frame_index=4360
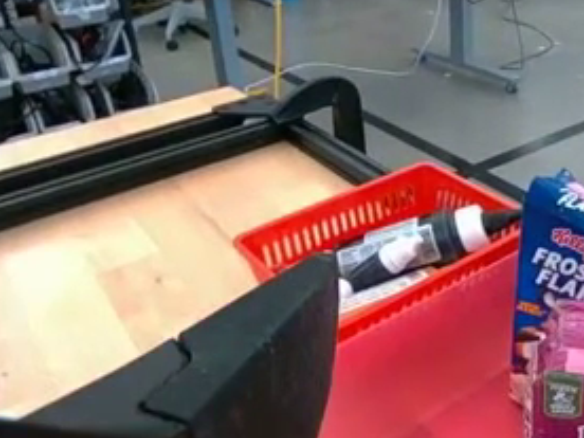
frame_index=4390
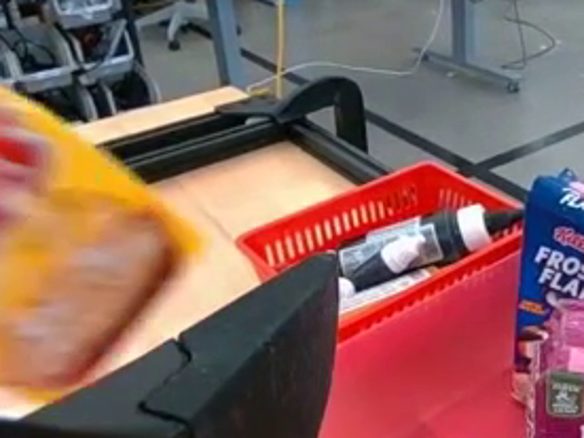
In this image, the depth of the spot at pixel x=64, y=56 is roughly 2.12 meters.
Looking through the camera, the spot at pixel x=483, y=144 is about 2.47 meters away.
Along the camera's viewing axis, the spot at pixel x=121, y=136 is 0.69 meters out.
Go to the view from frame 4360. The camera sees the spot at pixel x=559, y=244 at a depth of 0.28 meters.
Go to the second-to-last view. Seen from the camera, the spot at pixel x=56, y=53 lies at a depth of 2.12 meters.
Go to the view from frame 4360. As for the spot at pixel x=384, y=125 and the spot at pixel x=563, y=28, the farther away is the spot at pixel x=563, y=28.
